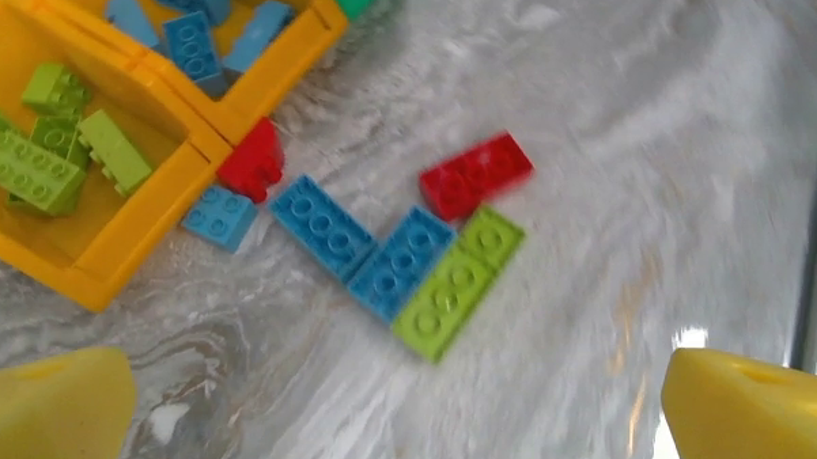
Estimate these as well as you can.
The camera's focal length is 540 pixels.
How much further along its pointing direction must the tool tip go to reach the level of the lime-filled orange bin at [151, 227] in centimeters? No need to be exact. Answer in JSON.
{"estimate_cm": 19}
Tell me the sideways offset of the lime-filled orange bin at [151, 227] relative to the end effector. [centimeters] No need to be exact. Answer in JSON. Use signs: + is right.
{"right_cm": -14}
